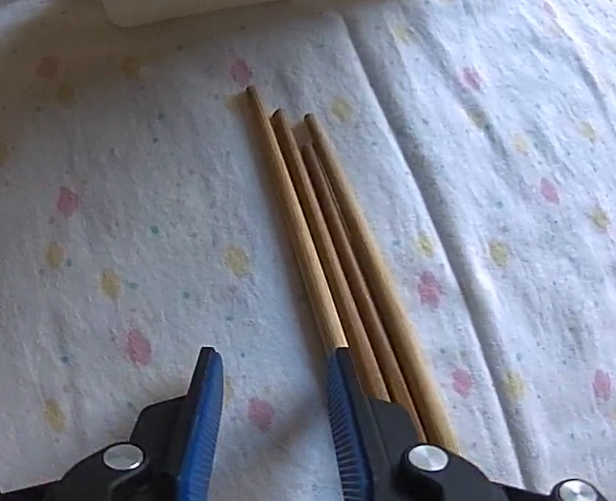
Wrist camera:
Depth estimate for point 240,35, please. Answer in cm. Approximately 15.8 cm.
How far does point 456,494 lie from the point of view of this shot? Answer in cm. Approximately 7.0 cm.
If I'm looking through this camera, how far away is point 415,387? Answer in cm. Approximately 13.8 cm.
